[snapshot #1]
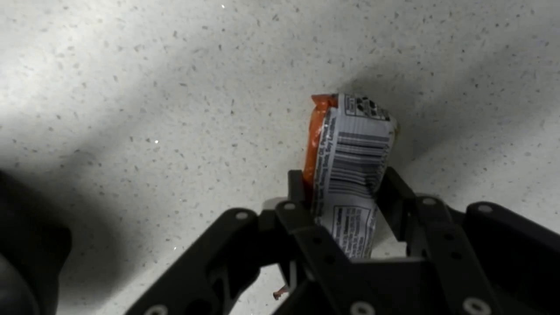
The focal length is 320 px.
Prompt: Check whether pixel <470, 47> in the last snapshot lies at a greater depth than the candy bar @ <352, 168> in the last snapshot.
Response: yes

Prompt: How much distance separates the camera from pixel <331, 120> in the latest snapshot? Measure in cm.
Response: Maybe 14.1 cm.

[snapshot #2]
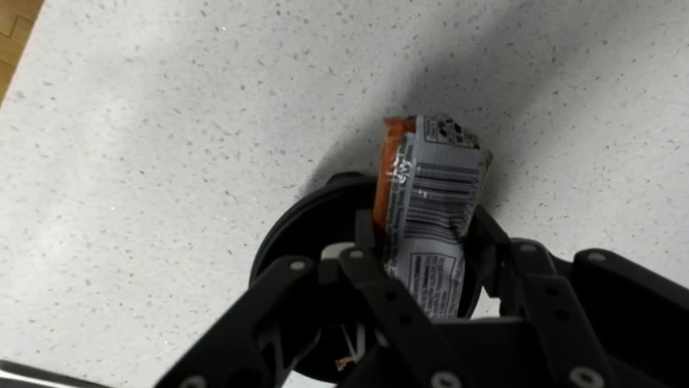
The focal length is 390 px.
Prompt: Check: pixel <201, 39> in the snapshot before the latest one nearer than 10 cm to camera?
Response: no

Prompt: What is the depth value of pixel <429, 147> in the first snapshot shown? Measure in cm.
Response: Looks like 21.2 cm.

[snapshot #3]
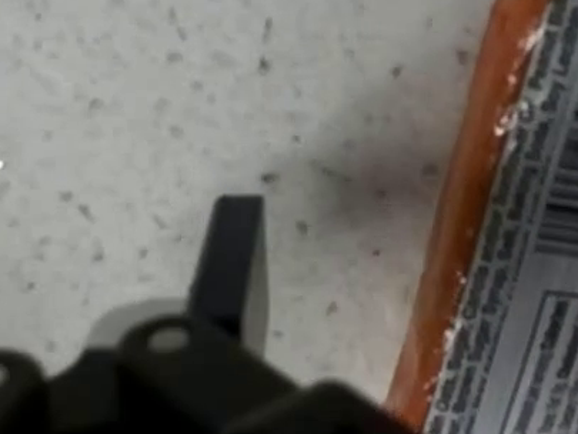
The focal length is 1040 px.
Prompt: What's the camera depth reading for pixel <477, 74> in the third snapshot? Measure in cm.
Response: Looks like 16.5 cm.

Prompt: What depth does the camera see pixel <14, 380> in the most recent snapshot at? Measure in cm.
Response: It's 10.9 cm away.

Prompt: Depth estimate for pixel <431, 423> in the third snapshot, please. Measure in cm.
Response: The depth is 17.0 cm.

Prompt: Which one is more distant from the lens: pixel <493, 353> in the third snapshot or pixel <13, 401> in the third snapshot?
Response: The more distant is pixel <493, 353> in the third snapshot.

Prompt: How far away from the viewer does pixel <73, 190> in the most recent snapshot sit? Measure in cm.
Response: Roughly 18.0 cm.

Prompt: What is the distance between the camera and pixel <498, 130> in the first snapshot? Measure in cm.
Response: The depth is 21.4 cm.

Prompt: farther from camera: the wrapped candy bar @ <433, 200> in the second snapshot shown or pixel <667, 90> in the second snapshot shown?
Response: Pixel <667, 90> in the second snapshot shown is more distant.

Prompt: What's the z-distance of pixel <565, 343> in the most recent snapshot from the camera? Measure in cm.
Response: About 16.5 cm from the camera.

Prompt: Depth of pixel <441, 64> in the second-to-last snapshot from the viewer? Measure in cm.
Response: Around 22.6 cm.

